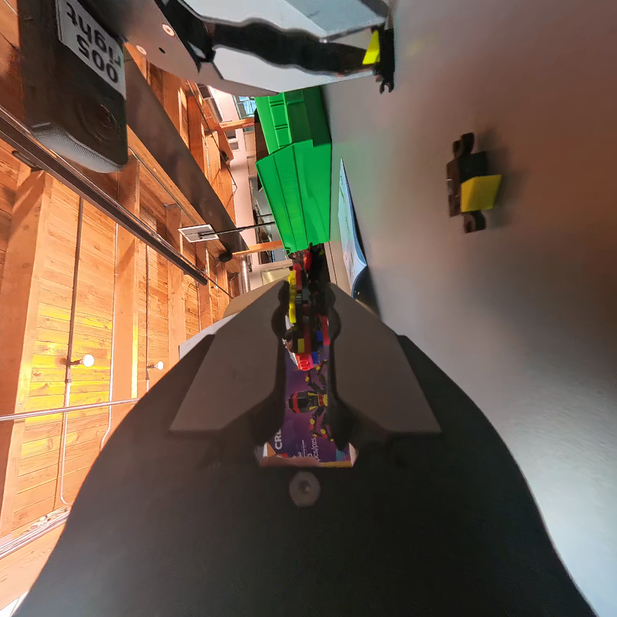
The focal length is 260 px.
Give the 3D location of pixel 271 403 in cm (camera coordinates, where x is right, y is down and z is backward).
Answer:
(-1.0, 2.6, -7.1)

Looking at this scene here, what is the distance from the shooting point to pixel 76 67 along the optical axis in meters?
0.135

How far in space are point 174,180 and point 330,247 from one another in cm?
528.1

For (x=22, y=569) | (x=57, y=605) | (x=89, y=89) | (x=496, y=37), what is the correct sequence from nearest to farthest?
(x=57, y=605) < (x=496, y=37) < (x=89, y=89) < (x=22, y=569)

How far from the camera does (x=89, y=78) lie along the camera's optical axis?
0.142 m

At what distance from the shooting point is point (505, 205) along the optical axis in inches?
2.78

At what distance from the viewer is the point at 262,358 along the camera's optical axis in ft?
0.277

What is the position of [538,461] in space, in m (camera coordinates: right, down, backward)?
(0.066, 0.044, -0.074)

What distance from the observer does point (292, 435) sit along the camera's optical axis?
12.20 inches

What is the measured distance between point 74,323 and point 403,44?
12.705ft

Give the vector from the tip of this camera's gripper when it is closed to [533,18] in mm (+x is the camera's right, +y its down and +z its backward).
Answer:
(48, -46, 97)

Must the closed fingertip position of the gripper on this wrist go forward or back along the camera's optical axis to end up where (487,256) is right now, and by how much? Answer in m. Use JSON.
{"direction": "back", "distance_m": 0.071}

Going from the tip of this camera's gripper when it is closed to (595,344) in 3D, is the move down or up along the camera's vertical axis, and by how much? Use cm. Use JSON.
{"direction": "down", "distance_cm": 2.2}

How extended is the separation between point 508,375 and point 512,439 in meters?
0.022

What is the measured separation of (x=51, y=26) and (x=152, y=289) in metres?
5.050

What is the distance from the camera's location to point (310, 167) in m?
0.364

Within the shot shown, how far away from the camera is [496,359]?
85mm

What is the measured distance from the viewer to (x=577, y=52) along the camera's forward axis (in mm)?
48

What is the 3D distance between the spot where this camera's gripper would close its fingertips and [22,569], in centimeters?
301.3

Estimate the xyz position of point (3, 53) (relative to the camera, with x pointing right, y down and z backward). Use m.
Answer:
(-3.132, -2.617, -2.660)

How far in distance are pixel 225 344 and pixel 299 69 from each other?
0.501ft

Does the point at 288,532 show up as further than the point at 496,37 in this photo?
No

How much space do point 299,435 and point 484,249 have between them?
29.2 cm

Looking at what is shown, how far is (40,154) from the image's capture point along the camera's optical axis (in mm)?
2419

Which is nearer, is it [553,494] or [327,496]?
[327,496]

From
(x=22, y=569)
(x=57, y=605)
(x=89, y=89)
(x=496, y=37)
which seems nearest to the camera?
(x=57, y=605)

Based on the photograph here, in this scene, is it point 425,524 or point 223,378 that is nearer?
point 425,524
